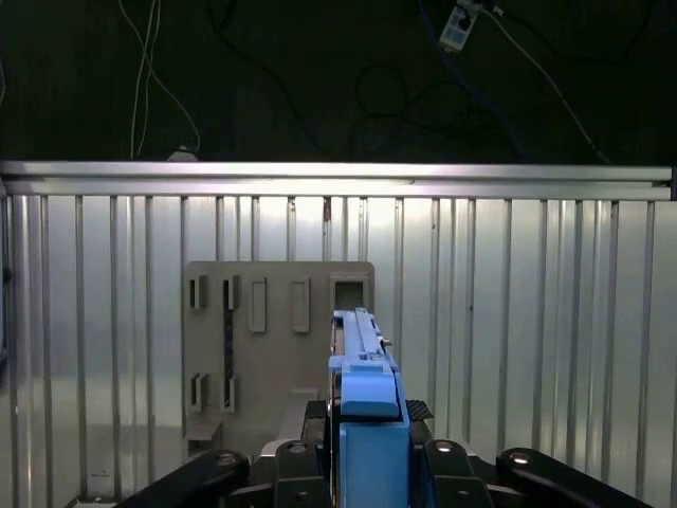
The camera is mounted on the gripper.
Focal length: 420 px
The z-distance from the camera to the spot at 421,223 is 465 mm.
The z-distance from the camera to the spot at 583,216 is 460 mm.
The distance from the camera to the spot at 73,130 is 1300 mm.
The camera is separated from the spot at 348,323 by 230 mm.
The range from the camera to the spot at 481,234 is 464 mm.
